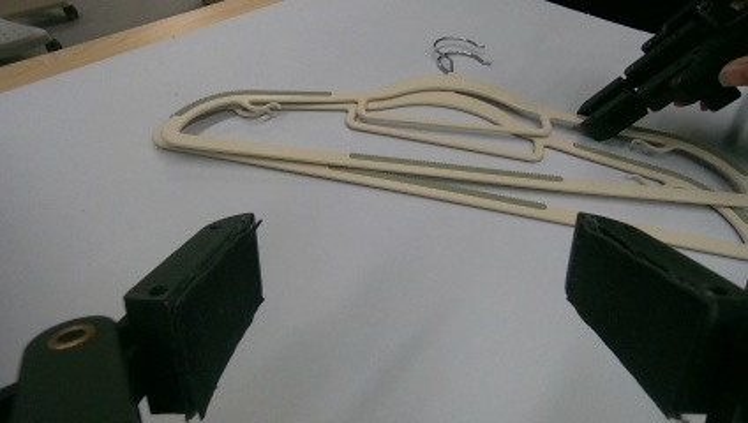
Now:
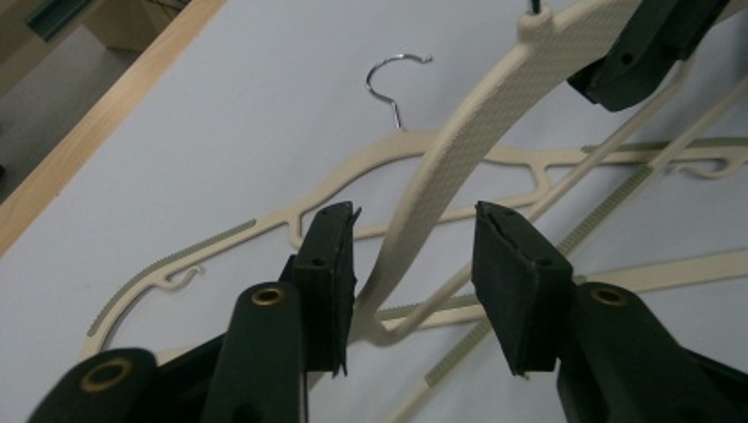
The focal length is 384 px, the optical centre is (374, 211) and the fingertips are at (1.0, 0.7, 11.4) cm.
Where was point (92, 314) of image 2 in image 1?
[181, 104]
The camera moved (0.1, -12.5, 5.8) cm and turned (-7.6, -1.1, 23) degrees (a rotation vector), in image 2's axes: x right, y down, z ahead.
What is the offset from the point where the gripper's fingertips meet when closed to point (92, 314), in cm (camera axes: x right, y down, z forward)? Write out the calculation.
Same point in image 1: (181, 104)
Lens distortion: small
Without the rotation = (181, 104) rotated by (7.6, 1.1, -23) degrees = (147, 136)
Disparity in y = 136 - 314 = -178 px
Pixels from centre = 136 - 211 = -75 px
Depth = (focal length * move down - pixels from centre * move ahead) / disparity = (384 * (-12.5) - (-75) * 5.8) / (-178) = (-4800 - (-435)) / (-178) = -4365 / (-178) = 24.5 cm
Right of the camera ~ -18.2 cm
Down from the camera ~ 6.7 cm
Offset = (right, down, depth) - fingertips = (-18.2, 6.7, 24.5) - (1.0, 0.7, 11.4) = (-19.2, 6.0, 13.1) cm
Would the fingertips close on that exact spot? no
